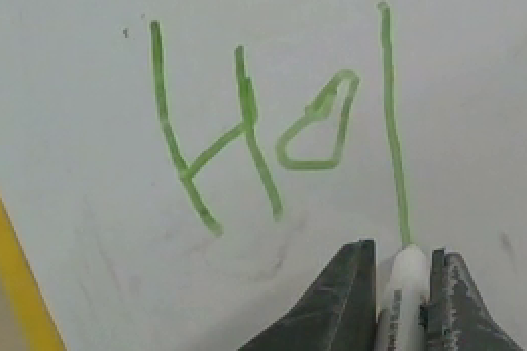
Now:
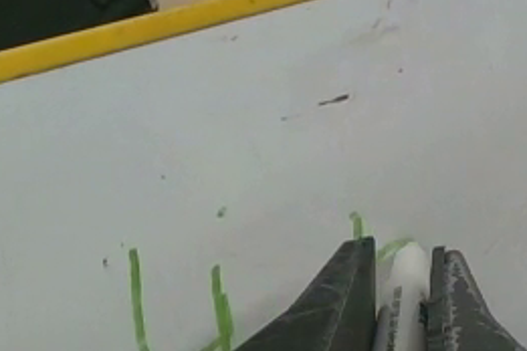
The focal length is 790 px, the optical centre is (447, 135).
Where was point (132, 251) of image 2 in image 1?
[154, 23]
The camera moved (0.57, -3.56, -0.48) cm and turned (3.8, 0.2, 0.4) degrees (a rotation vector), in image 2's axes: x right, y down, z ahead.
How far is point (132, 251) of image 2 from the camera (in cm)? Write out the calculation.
In image 1: (154, 23)
Lens distortion: small
Corrected for the turn = (154, 23) rotated by (-3.8, -0.2, -0.4) degrees = (152, 78)
Disparity in y = 78 − 251 = -173 px
Pixels from centre = 78 − 135 = -57 px
Depth = (focal length × move down − pixels from centre × move ahead) ÷ disparity = (790 × (-3.56) − (-57) × (-0.48)) ÷ (-173) = (-2812.4 − 27.36) ÷ (-173) = -2839.76 ÷ (-173) = 16.4 cm
